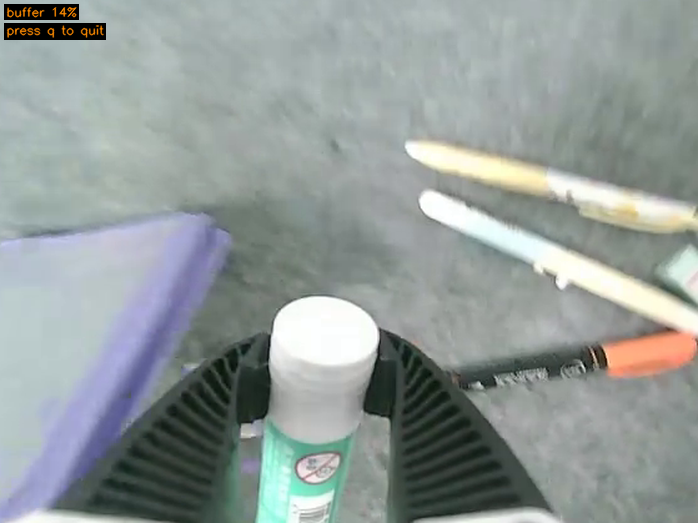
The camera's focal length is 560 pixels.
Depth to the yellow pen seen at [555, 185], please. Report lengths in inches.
10.5 inches.
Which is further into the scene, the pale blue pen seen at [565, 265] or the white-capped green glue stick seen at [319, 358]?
The pale blue pen is farther.
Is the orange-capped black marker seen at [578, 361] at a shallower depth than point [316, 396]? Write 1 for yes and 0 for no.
0
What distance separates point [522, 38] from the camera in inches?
The camera is 10.8 inches from point [522, 38].
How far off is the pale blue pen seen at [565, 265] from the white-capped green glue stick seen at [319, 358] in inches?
My estimate is 7.3 inches.
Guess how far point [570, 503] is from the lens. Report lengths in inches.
10.5 inches or so.
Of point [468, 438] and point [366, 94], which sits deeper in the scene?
The farther one is point [366, 94].
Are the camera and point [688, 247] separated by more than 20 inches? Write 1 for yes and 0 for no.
0
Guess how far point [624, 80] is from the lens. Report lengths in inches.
About 10.6 inches from the camera.
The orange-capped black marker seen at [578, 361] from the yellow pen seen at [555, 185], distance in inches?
It comes to 3.3 inches.
